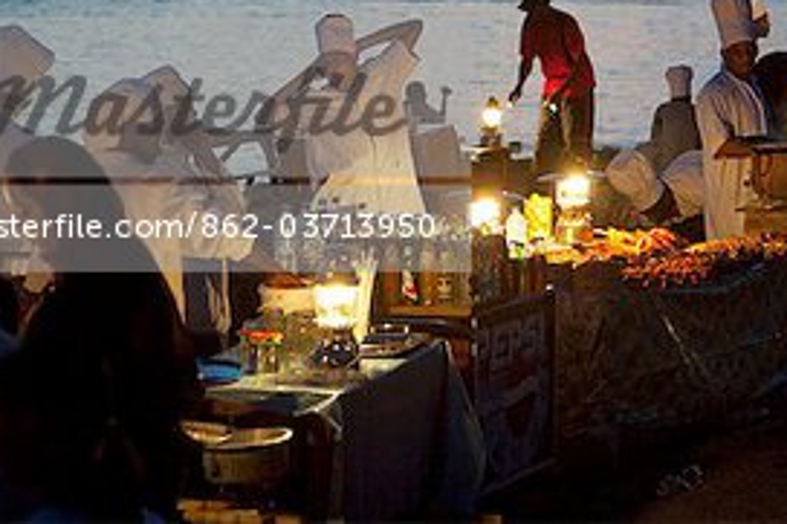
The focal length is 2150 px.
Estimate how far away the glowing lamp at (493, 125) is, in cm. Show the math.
Opposite edges: (493, 95), (491, 148)
Real size ≈ 39.5 cm
Apparent size = √((493 - 491)² + (148 - 95)²) = 53 px
Distance from the camera = focal length × real size / apparent size = 2150 × 39.5 / 53 = 1602.4 cm
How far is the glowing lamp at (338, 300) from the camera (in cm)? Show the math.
Opposite edges: (335, 277), (335, 330)
Real size ≈ 19.4 cm
Apparent size = 330 - 277 = 53 px
Distance from the camera = focal length × real size / apparent size = 2150 × 19.4 / 53 = 787.0 cm
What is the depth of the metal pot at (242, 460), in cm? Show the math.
Opposite edges: (202, 457), (289, 457)
Real size ≈ 27.6 cm
Apparent size = 289 - 202 = 87 px
Distance from the camera = focal length × real size / apparent size = 2150 × 27.6 / 87 = 682.1 cm
